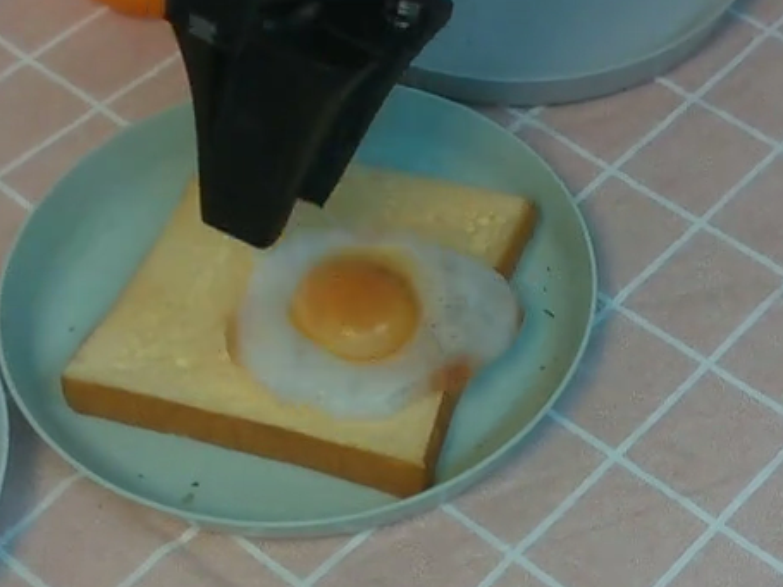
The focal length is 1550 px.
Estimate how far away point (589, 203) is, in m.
0.544
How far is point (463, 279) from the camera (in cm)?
48.9
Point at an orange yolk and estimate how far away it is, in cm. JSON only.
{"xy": [358, 314], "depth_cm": 47.5}
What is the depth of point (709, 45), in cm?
58.9
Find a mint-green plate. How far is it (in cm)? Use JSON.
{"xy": [90, 231], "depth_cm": 52.5}
